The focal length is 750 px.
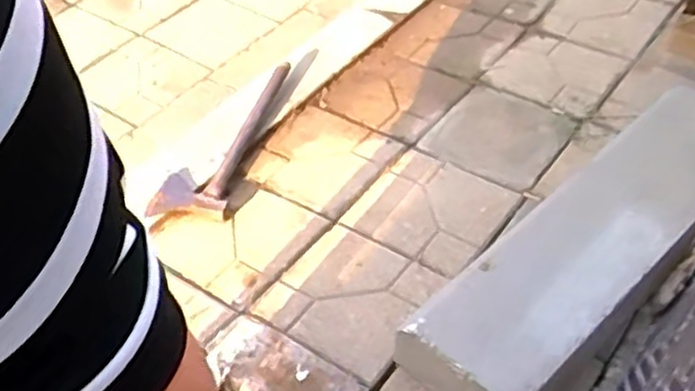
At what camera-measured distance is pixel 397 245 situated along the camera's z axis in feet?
3.840

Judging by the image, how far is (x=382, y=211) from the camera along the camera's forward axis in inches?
47.97

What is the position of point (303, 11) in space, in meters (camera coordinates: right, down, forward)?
(-0.100, -0.415, 1.709)

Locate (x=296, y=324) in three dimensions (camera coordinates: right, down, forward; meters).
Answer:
(-0.073, 0.185, 1.067)

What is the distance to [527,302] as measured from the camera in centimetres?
96.1

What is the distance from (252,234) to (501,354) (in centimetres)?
45.9

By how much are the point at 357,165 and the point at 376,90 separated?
18.8cm

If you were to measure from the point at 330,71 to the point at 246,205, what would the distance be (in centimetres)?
36.2

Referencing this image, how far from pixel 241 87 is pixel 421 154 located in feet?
1.490

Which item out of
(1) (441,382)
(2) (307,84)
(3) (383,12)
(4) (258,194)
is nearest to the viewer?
(1) (441,382)

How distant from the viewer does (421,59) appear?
1.507 m

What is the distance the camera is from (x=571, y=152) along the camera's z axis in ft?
4.264

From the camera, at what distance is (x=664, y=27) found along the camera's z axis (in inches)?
58.71

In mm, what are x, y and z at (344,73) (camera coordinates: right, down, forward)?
(-6, -234, 1447)

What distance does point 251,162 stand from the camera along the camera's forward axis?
129.1 centimetres

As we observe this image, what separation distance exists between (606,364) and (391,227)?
1.236 ft

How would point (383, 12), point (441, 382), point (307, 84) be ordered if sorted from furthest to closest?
1. point (383, 12)
2. point (307, 84)
3. point (441, 382)

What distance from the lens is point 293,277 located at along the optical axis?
1.124 metres

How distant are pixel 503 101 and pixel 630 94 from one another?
22.9cm

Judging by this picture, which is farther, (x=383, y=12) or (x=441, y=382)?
(x=383, y=12)

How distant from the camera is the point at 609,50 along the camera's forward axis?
1.479 m

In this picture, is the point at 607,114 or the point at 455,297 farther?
the point at 607,114

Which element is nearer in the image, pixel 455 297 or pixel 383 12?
pixel 455 297
